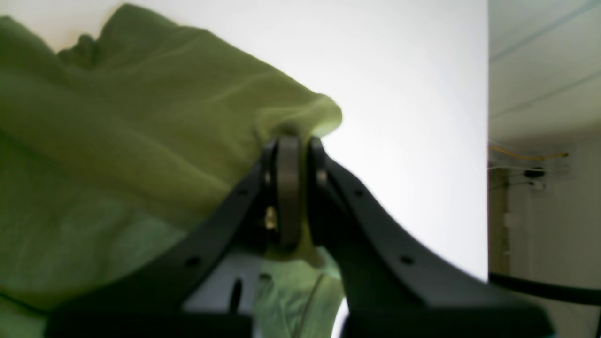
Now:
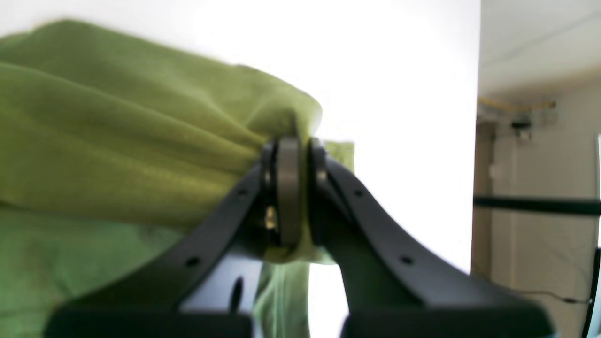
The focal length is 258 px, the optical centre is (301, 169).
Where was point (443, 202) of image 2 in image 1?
hidden
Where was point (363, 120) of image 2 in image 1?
hidden
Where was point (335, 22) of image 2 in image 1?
[362, 127]
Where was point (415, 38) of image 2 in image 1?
[435, 136]
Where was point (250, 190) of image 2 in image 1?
on the gripper
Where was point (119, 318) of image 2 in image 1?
on the gripper
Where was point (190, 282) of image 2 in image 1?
on the gripper
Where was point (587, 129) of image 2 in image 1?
out of view
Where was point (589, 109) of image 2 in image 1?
out of view
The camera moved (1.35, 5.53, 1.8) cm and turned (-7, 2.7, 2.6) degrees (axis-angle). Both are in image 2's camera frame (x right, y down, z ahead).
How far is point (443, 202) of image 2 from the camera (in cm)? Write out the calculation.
Same point in image 1: hidden, so can't triangulate
Estimated depth ≈ 24.5 cm
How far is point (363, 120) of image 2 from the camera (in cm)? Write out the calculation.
Same point in image 1: hidden, so can't triangulate
Estimated depth ≈ 22.1 cm
